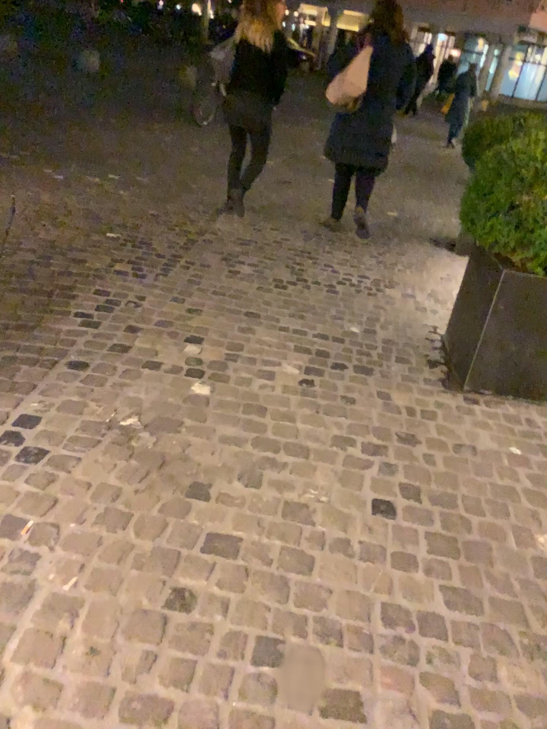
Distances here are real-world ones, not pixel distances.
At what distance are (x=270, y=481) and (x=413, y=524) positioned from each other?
0.47 m

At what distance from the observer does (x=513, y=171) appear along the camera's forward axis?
8.28ft

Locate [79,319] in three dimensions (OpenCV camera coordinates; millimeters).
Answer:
(-927, -181, 2881)

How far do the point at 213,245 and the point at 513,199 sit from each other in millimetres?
2266

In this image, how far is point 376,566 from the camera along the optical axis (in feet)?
5.57

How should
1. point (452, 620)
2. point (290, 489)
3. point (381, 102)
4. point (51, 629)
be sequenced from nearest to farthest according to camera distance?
point (51, 629), point (452, 620), point (290, 489), point (381, 102)

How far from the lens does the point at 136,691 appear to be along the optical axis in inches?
50.0

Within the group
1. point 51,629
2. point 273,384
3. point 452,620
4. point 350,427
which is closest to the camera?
point 51,629

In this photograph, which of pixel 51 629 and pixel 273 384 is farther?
pixel 273 384

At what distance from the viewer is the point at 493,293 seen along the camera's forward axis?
259 cm

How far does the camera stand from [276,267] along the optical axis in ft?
13.2

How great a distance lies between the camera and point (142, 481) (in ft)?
6.21

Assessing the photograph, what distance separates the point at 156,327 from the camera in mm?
2922

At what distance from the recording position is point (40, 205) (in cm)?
446

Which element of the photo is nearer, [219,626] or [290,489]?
[219,626]

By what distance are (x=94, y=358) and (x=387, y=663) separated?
1.69 meters

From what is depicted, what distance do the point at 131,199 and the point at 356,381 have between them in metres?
3.06

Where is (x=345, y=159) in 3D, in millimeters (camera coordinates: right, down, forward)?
(563, -1537, 4668)

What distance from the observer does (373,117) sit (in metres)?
4.50

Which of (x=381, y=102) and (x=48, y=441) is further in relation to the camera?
(x=381, y=102)

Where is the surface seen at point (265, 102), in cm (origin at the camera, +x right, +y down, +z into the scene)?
(-6, -199, 469)

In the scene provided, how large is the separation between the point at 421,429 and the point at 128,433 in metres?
1.15

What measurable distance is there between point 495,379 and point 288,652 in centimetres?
174
